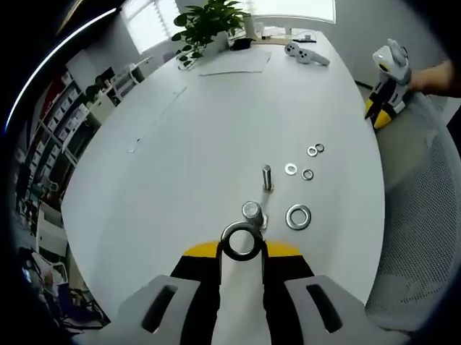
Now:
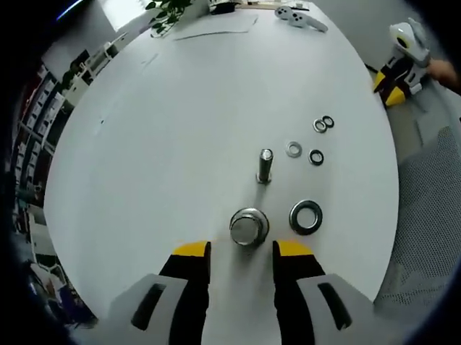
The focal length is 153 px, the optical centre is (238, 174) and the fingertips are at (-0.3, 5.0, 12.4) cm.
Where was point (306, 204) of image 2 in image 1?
[299, 207]
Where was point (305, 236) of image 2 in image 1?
[297, 231]
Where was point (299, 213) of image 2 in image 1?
[293, 214]
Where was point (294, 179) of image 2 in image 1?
[290, 190]
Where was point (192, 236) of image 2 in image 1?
[203, 237]
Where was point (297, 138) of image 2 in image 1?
[293, 160]
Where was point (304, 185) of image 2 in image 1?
[297, 194]
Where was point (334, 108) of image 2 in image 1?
[326, 136]
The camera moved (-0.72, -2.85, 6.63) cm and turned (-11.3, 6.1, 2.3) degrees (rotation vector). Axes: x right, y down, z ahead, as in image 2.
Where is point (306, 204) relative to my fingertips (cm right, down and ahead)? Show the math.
In image 1: (299, 207)
Lens distortion: small
Without the rotation = (299, 207) rotated by (11.3, -6.1, -2.3) degrees = (280, 174)
Shift in y = 174 - 204 = -30 px
Pixels from centre = 174 - 174 = 0 px
Depth = (focal length * move down - pixels from centre * move ahead) / shift = (153 * (-2.85) - 0 * 6.63) / (-30) = (-436.05 - 0) / (-30) = -436.05 / (-30) = 14.5 cm
Right of the camera ~ 7.0 cm
Down from the camera ~ 3.1 cm
Offset = (right, down, depth) - fingertips = (7.0, 3.1, 14.5) - (-0.3, 5.0, 12.4) = (7.3, -1.9, 2.1) cm
Is that point where the fingertips would close? no
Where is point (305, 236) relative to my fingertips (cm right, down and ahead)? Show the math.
In image 1: (297, 231)
Lens distortion: noticeable, but triangulation still works here
Without the rotation = (297, 231) rotated by (11.3, -6.1, -2.3) degrees = (278, 195)
Shift in y = 195 - 236 = -41 px
Pixels from centre = 195 - 174 = 21 px
Depth = (focal length * move down - pixels from centre * move ahead) / shift = (153 * (-2.85) - 21 * 6.63) / (-41) = (-436.05 - 139.23) / (-41) = -575.28 / (-41) = 14.0 cm
Right of the camera ~ 6.9 cm
Down from the camera ~ 6.4 cm
Offset = (right, down, depth) - fingertips = (6.9, 6.4, 14.0) - (-0.3, 5.0, 12.4) = (7.2, 1.4, 1.6) cm
Is that point where the fingertips would close? no
